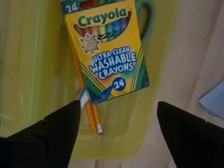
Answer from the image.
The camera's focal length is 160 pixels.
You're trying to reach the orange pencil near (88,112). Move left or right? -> left
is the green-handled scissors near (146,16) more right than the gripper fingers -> yes
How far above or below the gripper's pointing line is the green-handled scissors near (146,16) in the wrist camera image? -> 6.7 cm up
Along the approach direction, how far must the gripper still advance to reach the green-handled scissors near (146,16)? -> ~12.3 cm
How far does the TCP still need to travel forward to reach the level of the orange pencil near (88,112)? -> ~8.8 cm
